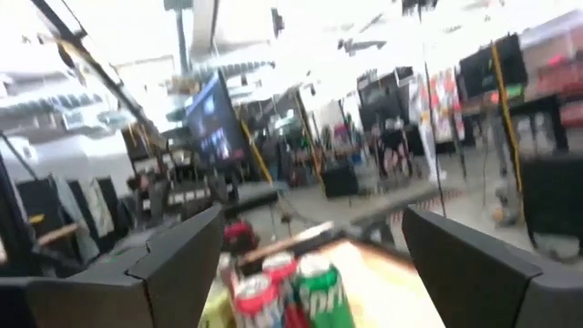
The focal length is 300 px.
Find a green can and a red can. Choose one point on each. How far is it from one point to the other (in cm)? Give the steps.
Green can: at (319, 283), depth ≈ 38.7 cm
Red can: at (280, 264), depth ≈ 46.1 cm
Gap across the image ≈ 5.4 cm
Depth gap = 46.1 - 38.7 = 7.4 cm
Distance = √(gap across the image² + depth gap²) = √(5.4² + 7.4²) = 9.2 cm
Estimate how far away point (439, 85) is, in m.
5.066
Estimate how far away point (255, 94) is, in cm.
536.0
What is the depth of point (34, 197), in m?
2.828
